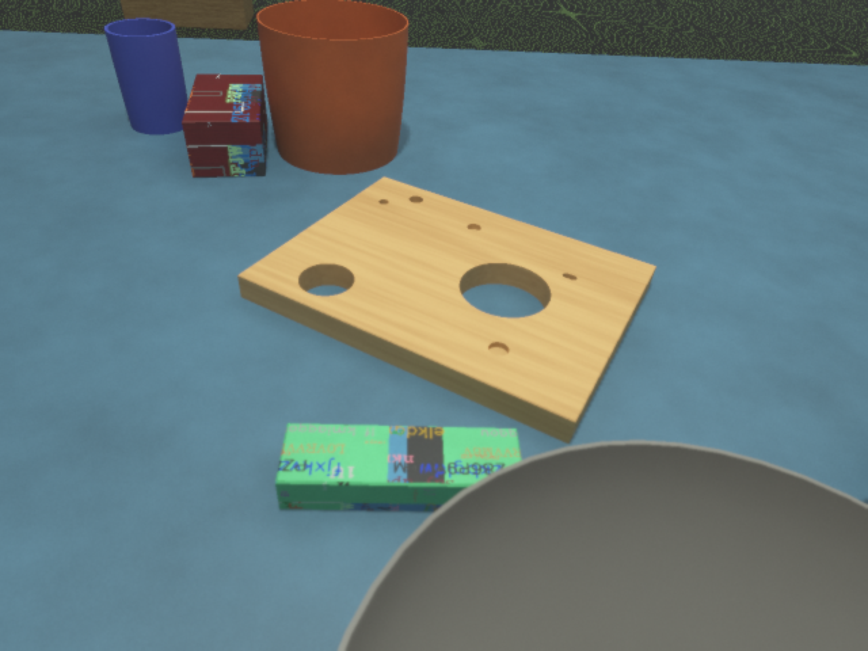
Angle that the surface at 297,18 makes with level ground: 89 deg
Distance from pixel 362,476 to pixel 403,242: 16.0cm
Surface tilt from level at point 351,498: 90 deg
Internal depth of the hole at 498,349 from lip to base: 0.3cm
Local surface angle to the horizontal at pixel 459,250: 0 deg
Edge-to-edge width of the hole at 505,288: 4.7cm
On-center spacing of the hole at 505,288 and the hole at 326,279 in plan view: 9.1cm
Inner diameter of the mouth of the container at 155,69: 4.2cm
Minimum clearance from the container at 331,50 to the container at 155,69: 6.9cm
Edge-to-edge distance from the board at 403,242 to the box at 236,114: 7.9cm
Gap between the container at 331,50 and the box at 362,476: 23.9cm
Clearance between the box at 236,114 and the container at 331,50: 0.4cm
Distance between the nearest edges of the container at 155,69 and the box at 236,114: 1.0cm
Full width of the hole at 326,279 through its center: 2.8cm
